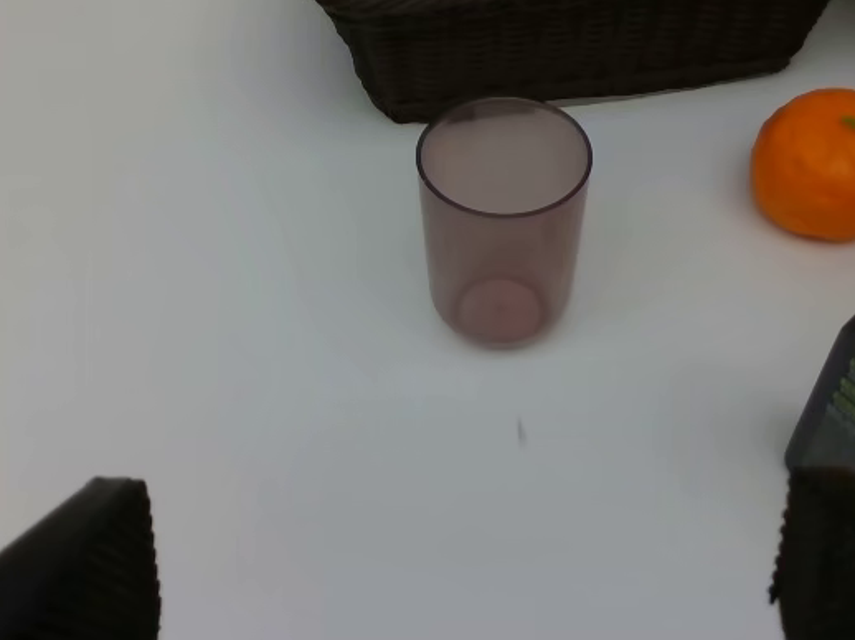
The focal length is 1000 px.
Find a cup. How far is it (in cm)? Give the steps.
Location: (504, 162)
Edges: (504, 98), (504, 345)
Apparent span = 345 − 98 = 247 px
Physical span ≈ 10.9 cm
Depth = focal length × physical span ÷ apparent span = 1000 × 10.9 ÷ 247 = 44.1 cm
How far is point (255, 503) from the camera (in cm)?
41.2
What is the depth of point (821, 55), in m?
0.582
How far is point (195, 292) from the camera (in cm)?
48.4
